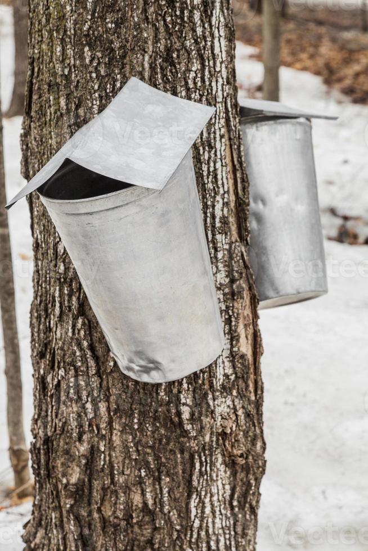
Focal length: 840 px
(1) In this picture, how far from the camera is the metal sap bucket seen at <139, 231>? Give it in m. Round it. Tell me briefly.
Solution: Looks like 1.06 m.
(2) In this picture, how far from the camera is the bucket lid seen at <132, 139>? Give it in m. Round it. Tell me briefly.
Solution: I'd say 1.08 m.
